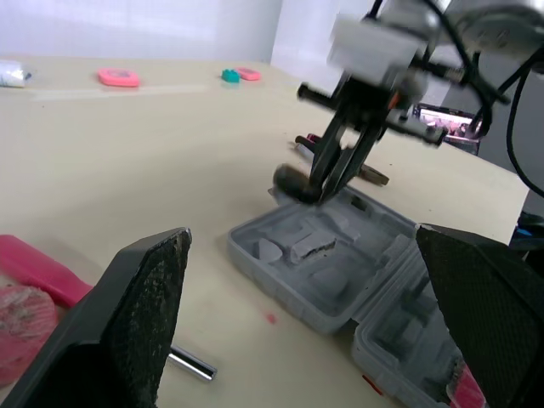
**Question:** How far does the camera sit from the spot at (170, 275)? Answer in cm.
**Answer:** 8.4 cm

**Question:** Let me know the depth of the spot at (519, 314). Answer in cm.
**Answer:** 6.1 cm

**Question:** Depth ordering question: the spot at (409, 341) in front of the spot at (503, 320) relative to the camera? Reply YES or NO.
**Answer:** NO

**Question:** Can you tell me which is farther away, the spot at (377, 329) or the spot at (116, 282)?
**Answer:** the spot at (377, 329)

